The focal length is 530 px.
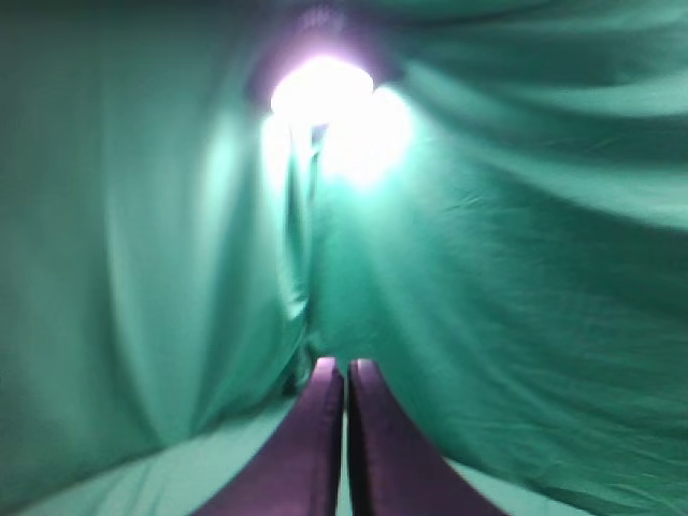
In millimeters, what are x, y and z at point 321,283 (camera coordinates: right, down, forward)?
(-49, 90, 1064)

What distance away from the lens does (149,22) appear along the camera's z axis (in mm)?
821

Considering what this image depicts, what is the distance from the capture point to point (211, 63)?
2.876ft

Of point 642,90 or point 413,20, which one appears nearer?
point 642,90

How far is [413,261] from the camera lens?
911 millimetres

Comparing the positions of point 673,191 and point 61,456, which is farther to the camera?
point 61,456

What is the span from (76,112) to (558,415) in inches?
32.19

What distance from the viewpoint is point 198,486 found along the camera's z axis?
828mm

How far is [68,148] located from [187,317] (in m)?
0.324

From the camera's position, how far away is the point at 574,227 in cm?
70.9

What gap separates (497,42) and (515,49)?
0.034 meters

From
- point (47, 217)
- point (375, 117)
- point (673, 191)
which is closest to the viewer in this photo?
point (673, 191)

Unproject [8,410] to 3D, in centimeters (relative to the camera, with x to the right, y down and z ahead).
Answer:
(-49.7, 25.2, 78.0)

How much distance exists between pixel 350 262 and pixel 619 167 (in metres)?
0.504

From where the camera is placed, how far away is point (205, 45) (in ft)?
2.853

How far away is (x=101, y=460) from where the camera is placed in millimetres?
876

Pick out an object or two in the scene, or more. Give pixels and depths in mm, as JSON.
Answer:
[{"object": "bright glare", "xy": [324, 91], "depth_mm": 921}]

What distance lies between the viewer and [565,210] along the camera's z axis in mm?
714
